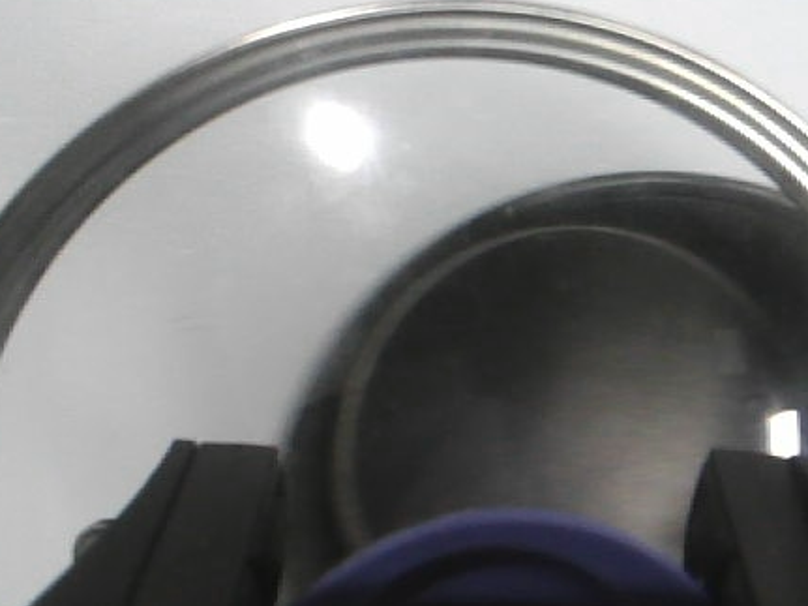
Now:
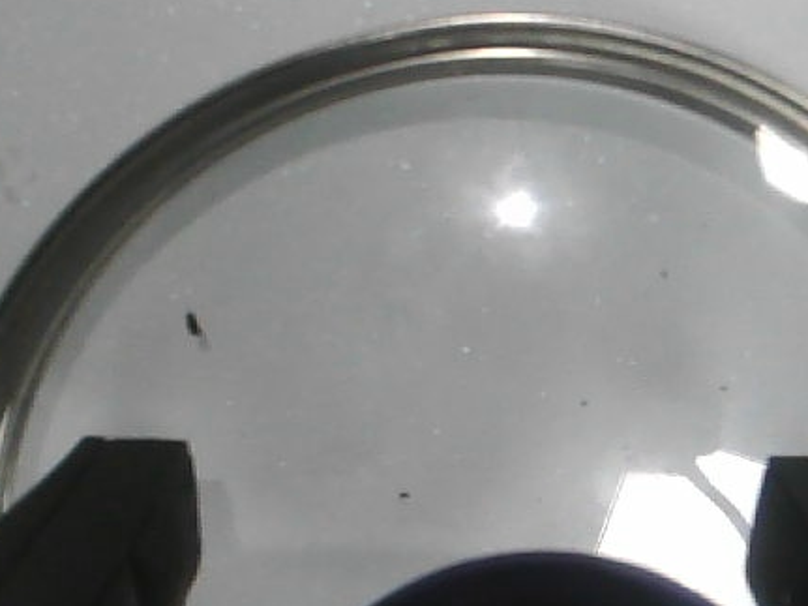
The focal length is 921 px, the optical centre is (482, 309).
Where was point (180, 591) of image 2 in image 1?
on the gripper
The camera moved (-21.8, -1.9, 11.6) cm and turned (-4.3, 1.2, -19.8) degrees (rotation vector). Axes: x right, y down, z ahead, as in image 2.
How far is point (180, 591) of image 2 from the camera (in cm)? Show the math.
In image 1: it moves with the camera, so can't triangulate
Estimated depth ≈ 10.2 cm
